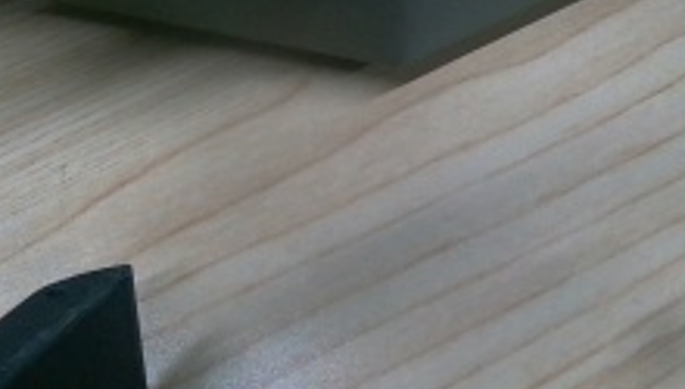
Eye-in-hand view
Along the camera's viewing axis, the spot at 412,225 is 0.101 m out.
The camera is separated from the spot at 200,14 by 0.110 m.
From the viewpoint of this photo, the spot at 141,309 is 0.094 m away.
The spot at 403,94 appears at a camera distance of 0.115 m.
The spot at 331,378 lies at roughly 0.088 m from the camera.
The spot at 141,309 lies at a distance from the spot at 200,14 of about 0.047 m.
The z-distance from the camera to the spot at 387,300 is 0.094 m.
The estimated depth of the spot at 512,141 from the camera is 0.109 m.
